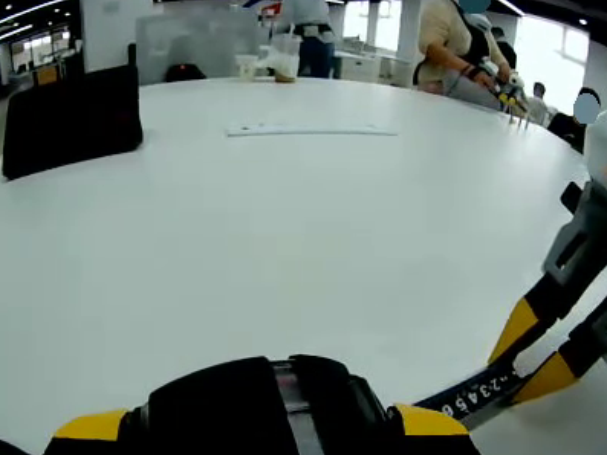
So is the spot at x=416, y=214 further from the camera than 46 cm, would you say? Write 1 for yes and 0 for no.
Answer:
0
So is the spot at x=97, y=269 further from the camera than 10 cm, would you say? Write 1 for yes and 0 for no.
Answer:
1
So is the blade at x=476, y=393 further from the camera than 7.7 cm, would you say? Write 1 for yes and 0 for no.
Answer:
1
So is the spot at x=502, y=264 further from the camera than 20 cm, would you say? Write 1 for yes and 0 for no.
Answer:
1
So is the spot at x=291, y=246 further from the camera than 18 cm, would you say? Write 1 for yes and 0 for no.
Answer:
1
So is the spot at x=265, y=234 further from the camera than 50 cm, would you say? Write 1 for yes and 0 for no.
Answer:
0
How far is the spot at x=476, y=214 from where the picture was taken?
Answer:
about 35.8 cm
